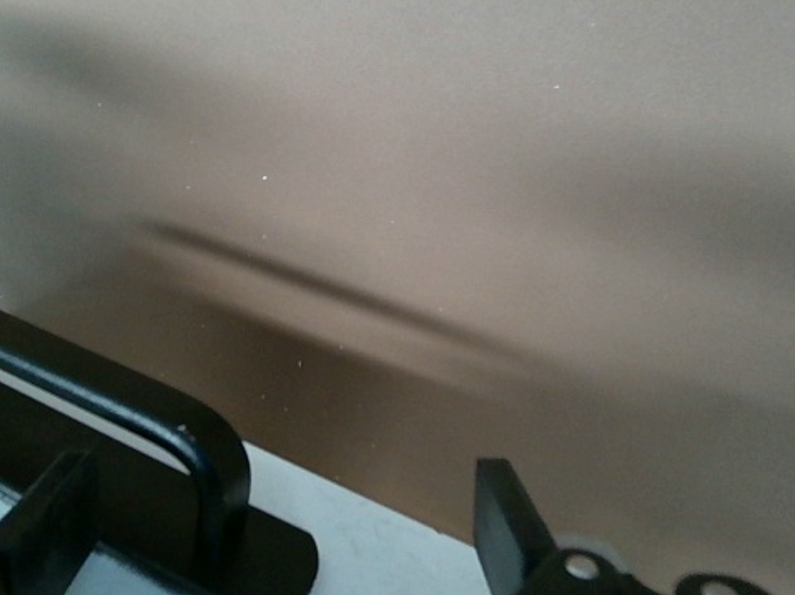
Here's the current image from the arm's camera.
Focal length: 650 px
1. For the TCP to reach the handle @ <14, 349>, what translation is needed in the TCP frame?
Should be 2.6 inches to the left, 1.3 inches up and 0.2 inches back.
